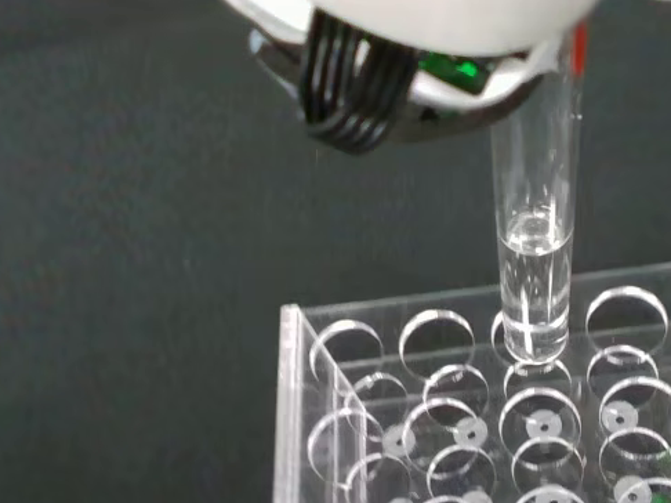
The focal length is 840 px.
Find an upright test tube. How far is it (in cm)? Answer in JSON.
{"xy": [536, 257], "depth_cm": 17.3}
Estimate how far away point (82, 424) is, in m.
0.309
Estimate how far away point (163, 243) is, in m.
0.339
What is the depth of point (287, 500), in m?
0.206
